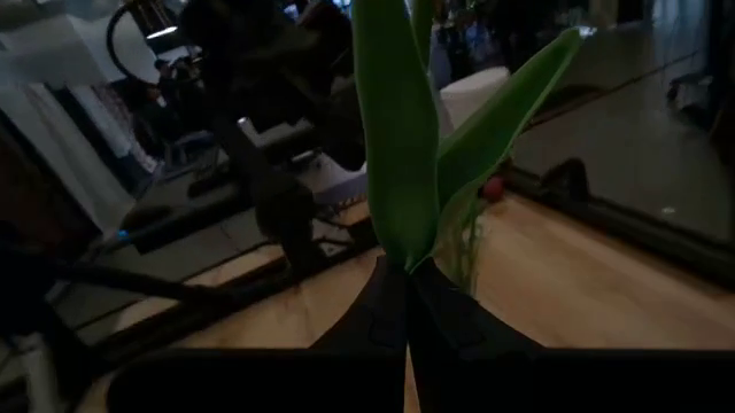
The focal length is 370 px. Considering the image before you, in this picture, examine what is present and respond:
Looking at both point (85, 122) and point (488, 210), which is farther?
point (85, 122)

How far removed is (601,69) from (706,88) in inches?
66.26

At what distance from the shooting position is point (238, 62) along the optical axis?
0.901 ft

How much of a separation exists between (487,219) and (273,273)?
355mm

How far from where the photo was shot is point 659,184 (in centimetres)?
190.7

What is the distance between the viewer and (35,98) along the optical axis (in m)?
3.500

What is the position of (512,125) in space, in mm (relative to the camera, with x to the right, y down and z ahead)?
(41, -24, 107)

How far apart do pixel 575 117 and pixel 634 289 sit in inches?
120.27

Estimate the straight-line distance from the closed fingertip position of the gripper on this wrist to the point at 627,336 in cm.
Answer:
34.3

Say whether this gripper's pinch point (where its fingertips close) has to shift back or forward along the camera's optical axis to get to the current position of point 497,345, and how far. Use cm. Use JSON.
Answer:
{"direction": "back", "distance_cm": 5.1}

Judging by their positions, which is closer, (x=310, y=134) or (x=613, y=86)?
(x=310, y=134)

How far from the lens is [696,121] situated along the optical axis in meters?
2.312

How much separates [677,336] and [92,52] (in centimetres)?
543.0

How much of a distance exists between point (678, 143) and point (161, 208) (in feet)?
8.759

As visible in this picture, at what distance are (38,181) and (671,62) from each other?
558.4 cm

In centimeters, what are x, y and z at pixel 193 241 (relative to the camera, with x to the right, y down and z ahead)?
(-42.9, 8.1, 90.0)

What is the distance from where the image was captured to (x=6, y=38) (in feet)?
12.120

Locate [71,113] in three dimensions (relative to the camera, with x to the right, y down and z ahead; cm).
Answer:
(-319.3, -101.6, 394.1)

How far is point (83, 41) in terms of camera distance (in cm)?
406.1

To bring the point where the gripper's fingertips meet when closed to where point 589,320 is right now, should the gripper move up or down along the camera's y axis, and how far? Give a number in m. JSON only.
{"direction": "down", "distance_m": 0.095}

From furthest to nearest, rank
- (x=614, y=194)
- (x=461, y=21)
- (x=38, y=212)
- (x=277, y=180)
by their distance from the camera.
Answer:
(x=461, y=21)
(x=38, y=212)
(x=614, y=194)
(x=277, y=180)

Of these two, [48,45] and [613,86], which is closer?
[613,86]

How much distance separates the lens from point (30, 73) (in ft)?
12.612

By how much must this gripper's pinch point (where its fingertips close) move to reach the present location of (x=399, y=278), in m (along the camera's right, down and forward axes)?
(-0.004, -0.002, -0.021)

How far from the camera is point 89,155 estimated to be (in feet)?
12.818

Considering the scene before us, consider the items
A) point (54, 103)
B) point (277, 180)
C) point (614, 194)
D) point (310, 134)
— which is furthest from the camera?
point (54, 103)

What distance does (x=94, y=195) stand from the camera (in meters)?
3.762
